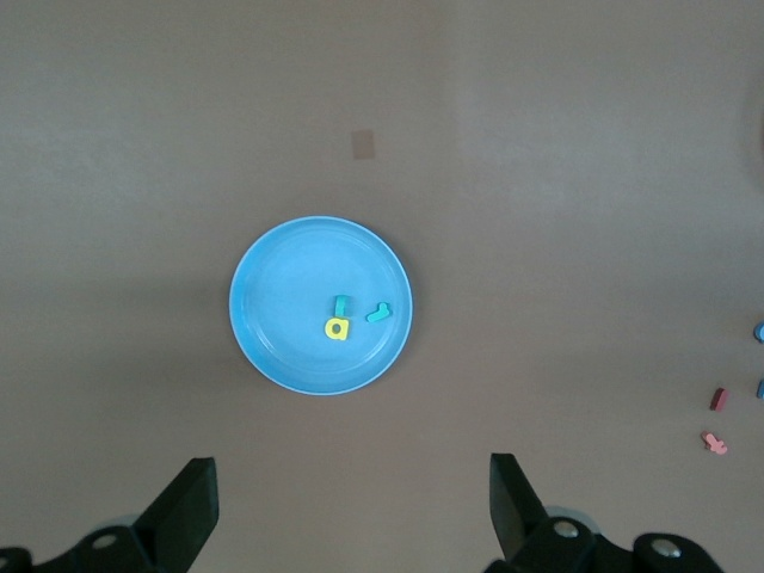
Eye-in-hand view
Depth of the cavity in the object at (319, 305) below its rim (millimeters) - 18 millimetres
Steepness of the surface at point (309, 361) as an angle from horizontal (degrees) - 10 degrees
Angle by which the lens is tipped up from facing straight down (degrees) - 9 degrees
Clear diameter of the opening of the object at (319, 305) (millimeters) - 188 millimetres
